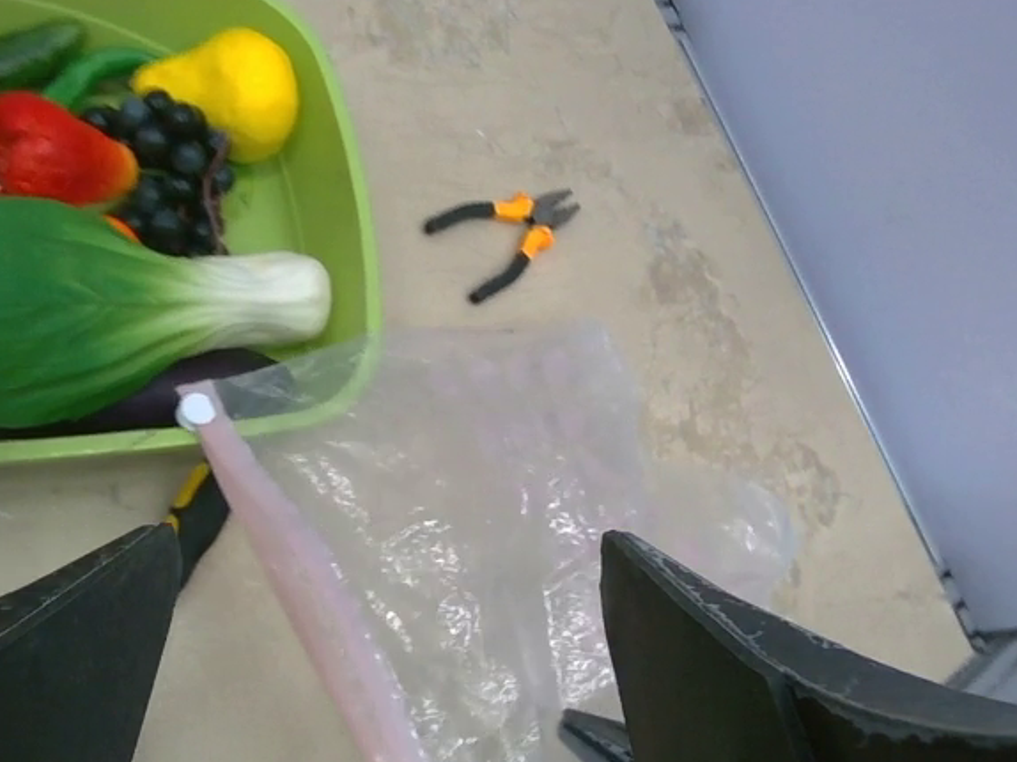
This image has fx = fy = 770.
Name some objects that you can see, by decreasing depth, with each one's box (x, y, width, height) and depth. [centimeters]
- orange and black pliers: [423, 190, 156, 115], 58.7 cm
- black grape bunch: [82, 90, 154, 167], 42.6 cm
- yellow pear: [131, 28, 168, 135], 42.3 cm
- yellow and black tool: [165, 461, 65, 124], 39.3 cm

